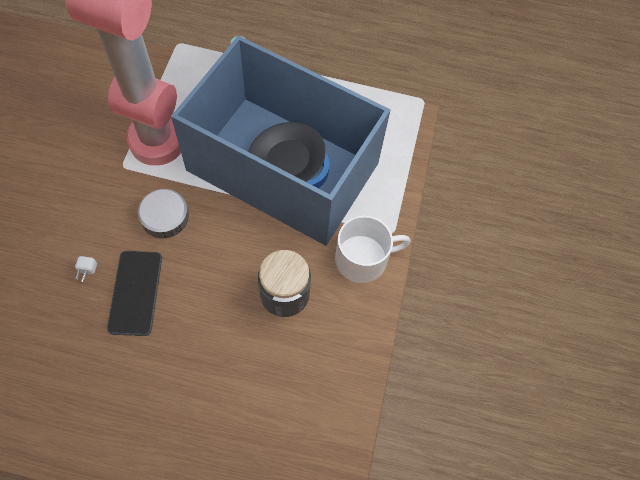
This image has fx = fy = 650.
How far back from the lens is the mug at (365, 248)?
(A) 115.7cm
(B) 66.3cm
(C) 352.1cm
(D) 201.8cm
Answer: A
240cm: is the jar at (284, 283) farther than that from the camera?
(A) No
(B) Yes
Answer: A
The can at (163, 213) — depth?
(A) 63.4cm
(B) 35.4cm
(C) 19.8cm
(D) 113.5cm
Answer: D
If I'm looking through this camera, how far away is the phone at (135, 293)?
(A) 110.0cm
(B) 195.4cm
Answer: A
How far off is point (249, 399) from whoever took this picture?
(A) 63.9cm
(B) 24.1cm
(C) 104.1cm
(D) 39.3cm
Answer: C
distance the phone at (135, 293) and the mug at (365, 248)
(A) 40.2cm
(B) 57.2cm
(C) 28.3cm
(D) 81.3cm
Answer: A
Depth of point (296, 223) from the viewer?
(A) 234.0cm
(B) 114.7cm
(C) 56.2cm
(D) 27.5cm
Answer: B
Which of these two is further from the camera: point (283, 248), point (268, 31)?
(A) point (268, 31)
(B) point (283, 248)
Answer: A
